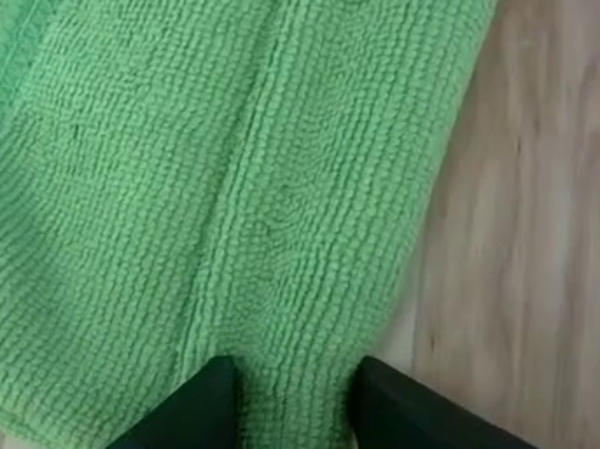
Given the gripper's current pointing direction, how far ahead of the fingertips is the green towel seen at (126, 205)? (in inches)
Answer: about 0.5 in
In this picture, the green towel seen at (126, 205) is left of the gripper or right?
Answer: left
